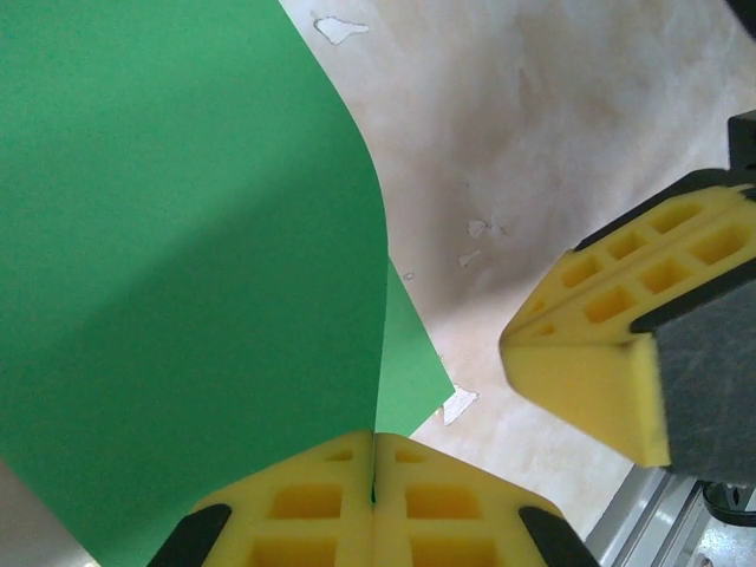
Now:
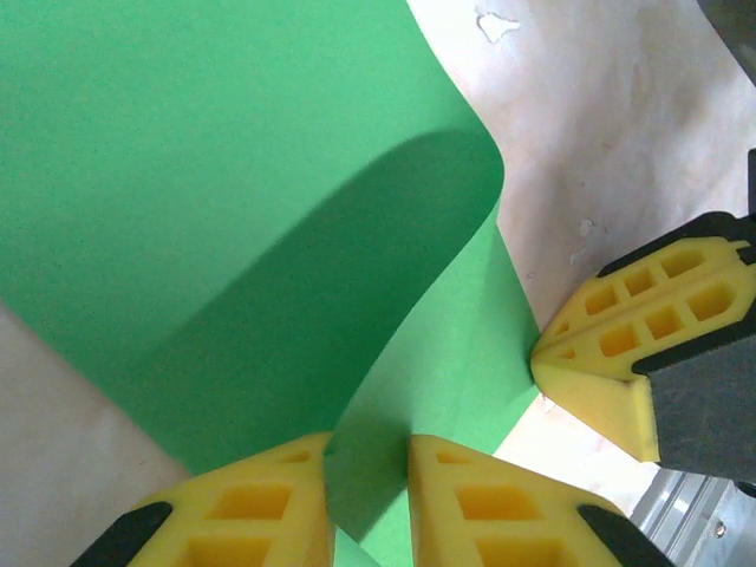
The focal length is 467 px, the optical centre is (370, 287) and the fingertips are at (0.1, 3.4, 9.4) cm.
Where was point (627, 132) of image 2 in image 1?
[520, 135]
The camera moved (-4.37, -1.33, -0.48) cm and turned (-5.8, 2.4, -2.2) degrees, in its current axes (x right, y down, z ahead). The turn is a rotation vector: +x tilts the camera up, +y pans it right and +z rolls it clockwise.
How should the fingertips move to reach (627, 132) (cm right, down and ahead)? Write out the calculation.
Match in image 1: (520, 135)
Lens distortion: small
Corrected for the turn = (520, 135) rotated by (5.8, -2.4, 2.2) degrees = (511, 89)
Disparity in x = 511 − 627 = -116 px
Pixels from centre = 511 − 370 = 141 px
Depth = (focal length × move right − pixels from centre × move ahead) / disparity = (467 × (-4.37) − 141 × (-0.48)) / (-116) = (-2040.79 − (-67.68)) / (-116) = -1973.11 / (-116) = 17.0 cm
Right of the camera ≈ 9.5 cm
Down from the camera ≈ -5.7 cm
Offset = (right, down, depth) − fingertips = (9.5, -5.7, 17.0) − (0.1, 3.4, 9.4) = (9.4, -9.1, 7.6) cm
Is that point where the fingertips would close? no
